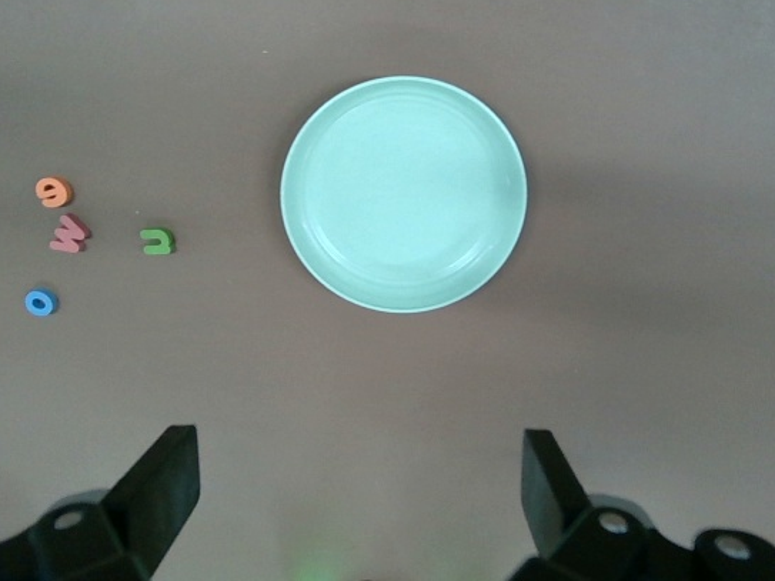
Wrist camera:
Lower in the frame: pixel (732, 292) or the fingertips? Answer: the fingertips
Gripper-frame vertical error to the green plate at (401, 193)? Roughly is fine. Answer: up 6 centimeters
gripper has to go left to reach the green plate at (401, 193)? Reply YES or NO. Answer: NO
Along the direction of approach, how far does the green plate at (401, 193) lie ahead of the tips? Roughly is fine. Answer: 31 centimeters
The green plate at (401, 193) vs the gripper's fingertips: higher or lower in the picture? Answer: higher
